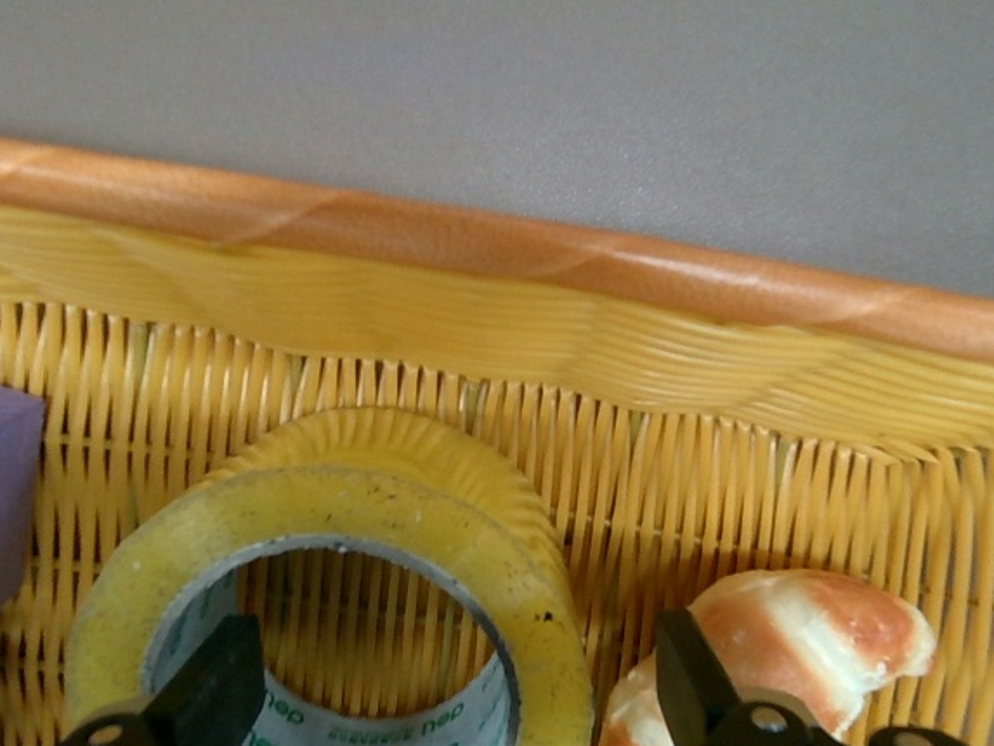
Could you estimate how far the tape is from the gripper's fingertips in each direction? Please give signed x, y, z in cm, where the axes are x forward, y left, z up. -> (-3.4, 1.1, 3.9)
